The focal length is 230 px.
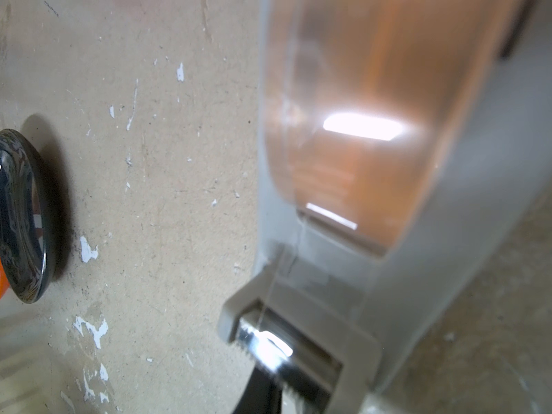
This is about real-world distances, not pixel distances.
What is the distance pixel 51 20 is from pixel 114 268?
0.20 meters

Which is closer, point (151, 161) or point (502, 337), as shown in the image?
point (502, 337)

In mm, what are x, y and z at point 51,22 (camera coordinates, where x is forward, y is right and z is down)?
(201, -182, -141)

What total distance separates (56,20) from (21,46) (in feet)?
0.27

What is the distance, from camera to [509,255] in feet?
0.20

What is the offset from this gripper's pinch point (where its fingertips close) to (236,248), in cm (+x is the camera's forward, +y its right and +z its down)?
(2.0, -2.6, -3.1)

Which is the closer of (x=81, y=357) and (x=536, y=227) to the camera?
(x=536, y=227)

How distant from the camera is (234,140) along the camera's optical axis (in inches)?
4.33

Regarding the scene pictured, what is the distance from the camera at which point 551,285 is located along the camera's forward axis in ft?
0.19

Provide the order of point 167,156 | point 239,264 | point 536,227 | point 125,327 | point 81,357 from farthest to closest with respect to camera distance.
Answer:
point 81,357, point 125,327, point 167,156, point 239,264, point 536,227

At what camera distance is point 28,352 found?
0.32 meters

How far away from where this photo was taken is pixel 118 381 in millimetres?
193

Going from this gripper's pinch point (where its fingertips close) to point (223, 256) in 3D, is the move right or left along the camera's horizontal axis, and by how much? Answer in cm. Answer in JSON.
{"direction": "left", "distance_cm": 3.3}

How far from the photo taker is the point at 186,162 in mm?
129

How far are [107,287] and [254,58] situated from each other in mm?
191

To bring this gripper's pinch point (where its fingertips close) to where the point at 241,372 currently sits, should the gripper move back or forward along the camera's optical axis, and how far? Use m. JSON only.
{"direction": "forward", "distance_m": 0.026}

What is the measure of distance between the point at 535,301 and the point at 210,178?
0.416 ft

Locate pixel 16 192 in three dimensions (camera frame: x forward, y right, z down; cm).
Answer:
(24.2, -25.2, -1.3)

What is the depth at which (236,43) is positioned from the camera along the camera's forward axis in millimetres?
105

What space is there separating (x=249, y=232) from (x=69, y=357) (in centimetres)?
26.6

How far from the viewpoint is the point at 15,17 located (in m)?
0.24

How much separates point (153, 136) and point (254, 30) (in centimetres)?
8.2

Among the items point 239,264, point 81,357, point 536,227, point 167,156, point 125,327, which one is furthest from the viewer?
point 81,357

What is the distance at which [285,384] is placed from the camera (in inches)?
2.06

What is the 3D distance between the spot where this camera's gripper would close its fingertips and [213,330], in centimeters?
5.4

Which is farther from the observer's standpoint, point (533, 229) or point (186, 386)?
point (186, 386)

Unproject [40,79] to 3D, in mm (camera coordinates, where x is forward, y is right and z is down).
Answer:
(223, -212, -107)
